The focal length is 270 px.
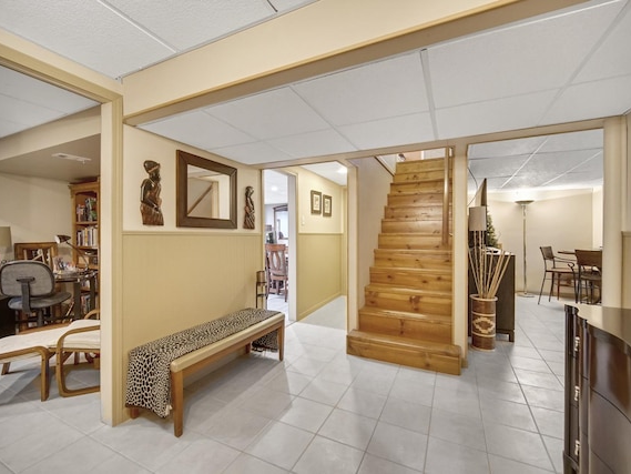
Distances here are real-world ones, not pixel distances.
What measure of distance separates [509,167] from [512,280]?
149 centimetres

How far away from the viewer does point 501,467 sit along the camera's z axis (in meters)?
1.53

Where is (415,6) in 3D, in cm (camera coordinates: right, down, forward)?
(39, -91, 108)

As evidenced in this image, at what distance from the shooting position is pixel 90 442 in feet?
5.69

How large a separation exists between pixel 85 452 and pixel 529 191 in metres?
7.67

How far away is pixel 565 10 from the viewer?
3.21ft

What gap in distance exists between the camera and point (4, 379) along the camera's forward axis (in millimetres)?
2453

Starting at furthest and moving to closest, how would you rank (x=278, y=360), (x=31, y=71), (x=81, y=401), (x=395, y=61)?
(x=278, y=360) → (x=81, y=401) → (x=31, y=71) → (x=395, y=61)

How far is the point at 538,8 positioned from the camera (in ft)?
3.11

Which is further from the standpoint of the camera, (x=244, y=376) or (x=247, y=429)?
(x=244, y=376)

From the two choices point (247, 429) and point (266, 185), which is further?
point (266, 185)

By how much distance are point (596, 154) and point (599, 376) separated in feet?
10.7

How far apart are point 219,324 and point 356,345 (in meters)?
1.46

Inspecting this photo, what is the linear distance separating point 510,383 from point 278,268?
4.20 metres

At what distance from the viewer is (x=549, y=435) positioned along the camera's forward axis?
5.84ft

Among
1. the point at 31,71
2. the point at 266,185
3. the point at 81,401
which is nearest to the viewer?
the point at 31,71

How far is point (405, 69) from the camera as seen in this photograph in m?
1.34

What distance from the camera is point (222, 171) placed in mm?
2879

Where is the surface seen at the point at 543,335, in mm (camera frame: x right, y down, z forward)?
(2936, 1270, 3516)

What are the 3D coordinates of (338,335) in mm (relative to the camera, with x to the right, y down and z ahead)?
(306, 1302, 3608)

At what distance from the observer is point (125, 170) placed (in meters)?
1.99

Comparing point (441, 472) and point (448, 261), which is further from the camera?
point (448, 261)

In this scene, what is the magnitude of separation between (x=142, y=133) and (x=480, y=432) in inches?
126
